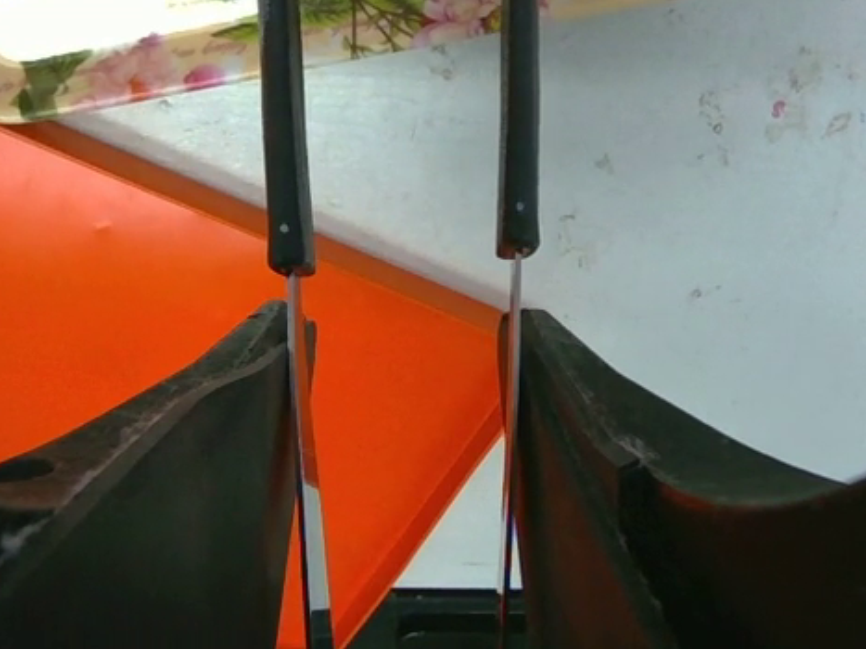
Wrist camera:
Would the part of the floral tray at (195, 23) survive a crop that discards the left half of the image?
No.
Measured horizontally, which side edge of the photo is a shorter distance from the floral tray at (195, 23): right or left?
Left.
